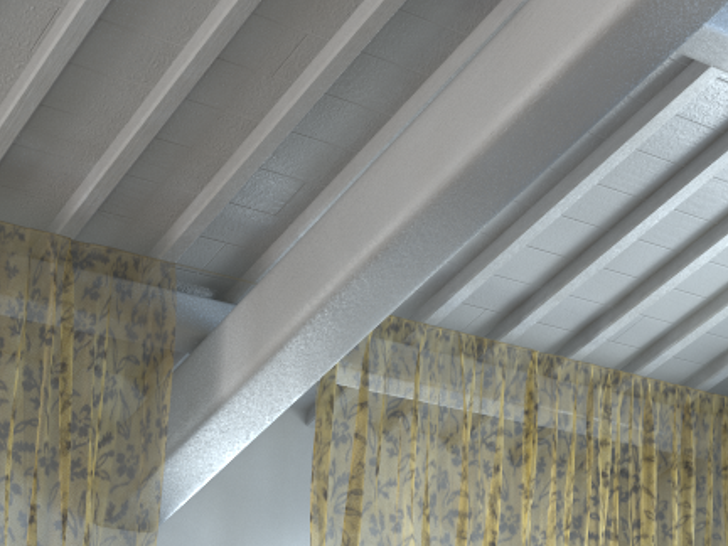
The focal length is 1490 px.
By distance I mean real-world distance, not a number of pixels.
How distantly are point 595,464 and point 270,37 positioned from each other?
9557 millimetres

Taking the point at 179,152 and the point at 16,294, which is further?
the point at 16,294

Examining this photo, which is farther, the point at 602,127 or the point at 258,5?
the point at 602,127

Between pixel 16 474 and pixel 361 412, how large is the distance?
21.7ft

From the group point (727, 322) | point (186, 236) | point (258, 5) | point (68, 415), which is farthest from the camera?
point (68, 415)

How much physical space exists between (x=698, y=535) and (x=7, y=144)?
35.5ft

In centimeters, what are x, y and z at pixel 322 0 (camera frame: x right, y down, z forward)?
(-13, -85, 476)

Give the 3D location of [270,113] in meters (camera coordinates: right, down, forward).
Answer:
(-0.32, -0.54, 5.11)

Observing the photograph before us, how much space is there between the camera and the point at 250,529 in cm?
650

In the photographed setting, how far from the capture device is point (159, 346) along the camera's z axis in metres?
10.8

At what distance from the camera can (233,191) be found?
5.31 metres

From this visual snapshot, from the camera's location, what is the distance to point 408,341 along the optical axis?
12420 mm

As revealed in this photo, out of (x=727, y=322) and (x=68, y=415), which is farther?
(x=68, y=415)

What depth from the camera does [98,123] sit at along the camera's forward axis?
4967mm

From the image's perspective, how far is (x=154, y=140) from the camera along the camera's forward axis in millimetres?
5098

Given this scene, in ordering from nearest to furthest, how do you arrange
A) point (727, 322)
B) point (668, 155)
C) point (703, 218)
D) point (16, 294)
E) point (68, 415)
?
1. point (668, 155)
2. point (703, 218)
3. point (727, 322)
4. point (16, 294)
5. point (68, 415)

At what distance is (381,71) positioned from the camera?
5089mm

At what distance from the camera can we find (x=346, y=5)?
4.81m

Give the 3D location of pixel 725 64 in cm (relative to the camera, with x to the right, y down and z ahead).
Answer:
(116, -67, 506)

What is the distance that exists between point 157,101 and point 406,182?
0.85m

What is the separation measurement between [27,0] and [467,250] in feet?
7.35

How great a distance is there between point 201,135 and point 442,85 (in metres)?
0.83

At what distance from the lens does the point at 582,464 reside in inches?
543
